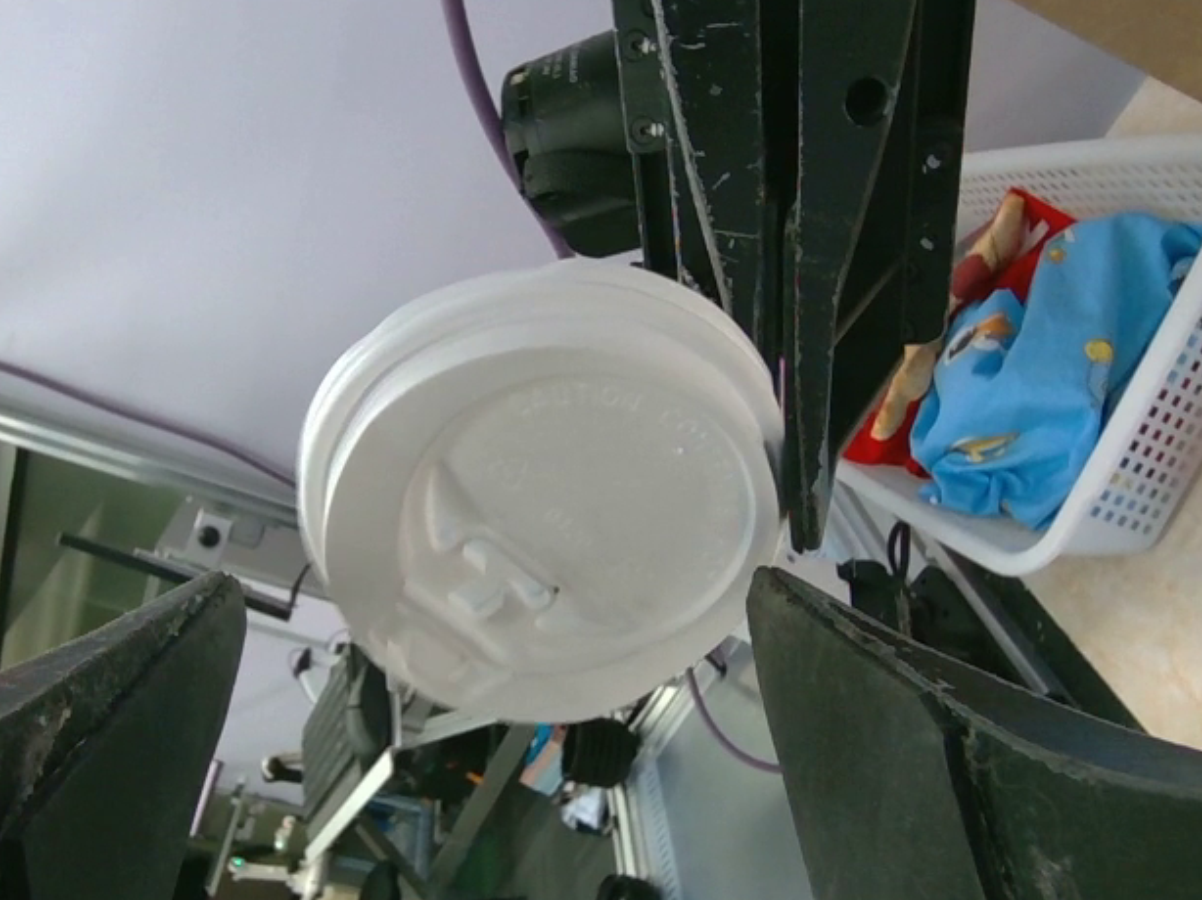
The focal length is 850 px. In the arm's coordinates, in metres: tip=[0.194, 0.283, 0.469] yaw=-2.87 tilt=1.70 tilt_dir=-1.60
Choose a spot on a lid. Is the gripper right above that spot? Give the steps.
Lid: at (539, 445)
Spot straight below the gripper: (497, 578)
Error right in the image ≈ 0.029 m
Error up in the image ≈ -0.003 m
Image right, in the arm's axes = (cos(yaw), sin(yaw)) = (cos(-2.87), sin(-2.87)) = (-0.963, -0.268)
Image up, in the arm's axes = (-sin(yaw), cos(yaw)) = (0.268, -0.963)
Move = error right * image right + error up * image up = 0.029 * (-0.963, -0.268) + (-0.003) * (0.268, -0.963) = (-0.029, -0.005) m
Goal = tip + move = (0.194, 0.283) + (-0.029, -0.005) = (0.165, 0.278) m
Length of the move = sqrt((-0.029)^2 + (-0.005)^2) = 0.029 m
Lined up (within 0.02 m)? 0.029 >= 0.02, so no
